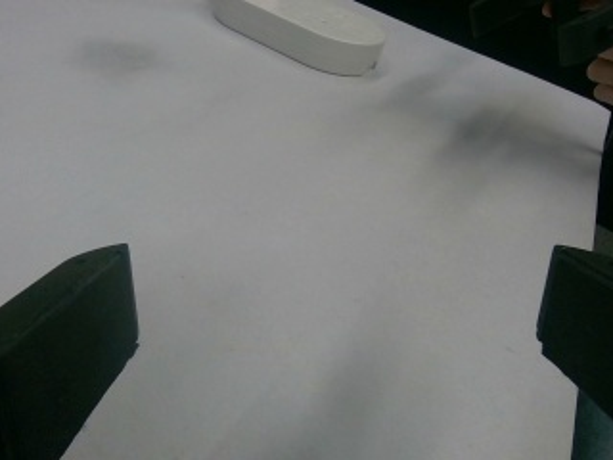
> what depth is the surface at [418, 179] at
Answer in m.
0.286 m
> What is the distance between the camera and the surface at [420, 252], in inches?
9.2 in
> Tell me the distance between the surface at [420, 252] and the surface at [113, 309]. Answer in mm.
183 mm
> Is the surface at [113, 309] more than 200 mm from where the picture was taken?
No
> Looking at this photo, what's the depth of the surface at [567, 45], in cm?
23.7 cm
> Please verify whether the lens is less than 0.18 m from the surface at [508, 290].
No
